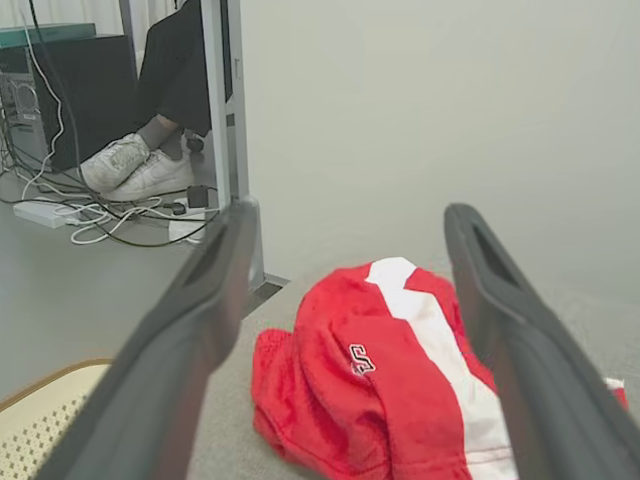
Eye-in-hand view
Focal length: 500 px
Quick one: depth of the surface at (409,274) (centimeters)? about 40.8 cm
Where along the depth axis is the surface at (264,169), counting from the camera (centimeters)? about 95.0 cm
what depth is the surface at (637,228) at
(in centimeters) about 64.1 cm
